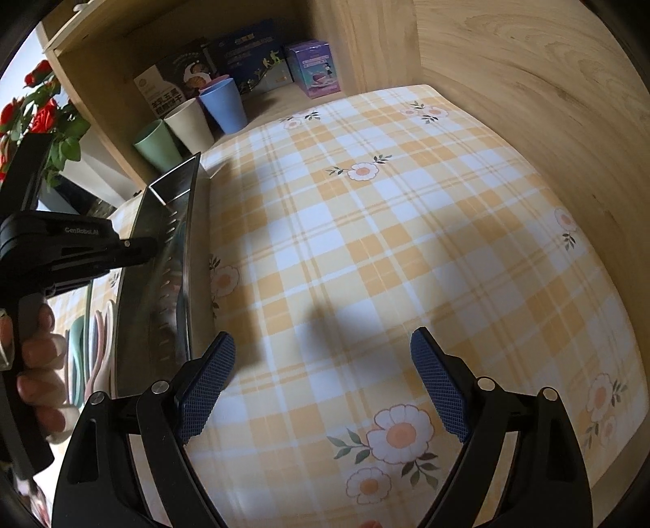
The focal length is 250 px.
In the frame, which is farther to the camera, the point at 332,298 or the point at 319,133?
the point at 319,133

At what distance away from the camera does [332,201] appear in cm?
22.1

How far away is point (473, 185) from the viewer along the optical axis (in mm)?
195

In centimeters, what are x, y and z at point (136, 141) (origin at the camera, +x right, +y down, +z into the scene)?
(-34.0, -23.7, 32.5)

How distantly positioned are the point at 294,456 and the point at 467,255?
18.2 cm

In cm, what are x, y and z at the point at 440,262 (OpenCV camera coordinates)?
(8.6, -0.6, 16.7)

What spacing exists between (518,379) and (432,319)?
0.077 m

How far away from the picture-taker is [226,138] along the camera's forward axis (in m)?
0.412

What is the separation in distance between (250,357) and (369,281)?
0.099 metres

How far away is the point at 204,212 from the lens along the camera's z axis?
24.1cm

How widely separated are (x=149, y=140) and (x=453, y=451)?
1.788 ft

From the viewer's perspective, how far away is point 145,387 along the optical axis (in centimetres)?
15.6

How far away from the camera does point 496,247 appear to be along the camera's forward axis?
161 millimetres

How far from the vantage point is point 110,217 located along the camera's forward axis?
0.358m

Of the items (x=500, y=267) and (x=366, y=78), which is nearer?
(x=500, y=267)

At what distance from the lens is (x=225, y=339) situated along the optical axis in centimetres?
9.9

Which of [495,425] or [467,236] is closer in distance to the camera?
[495,425]

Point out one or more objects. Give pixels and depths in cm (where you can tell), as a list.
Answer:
- tray (163, 260): 23.9 cm
- wooden wall (528, 102)
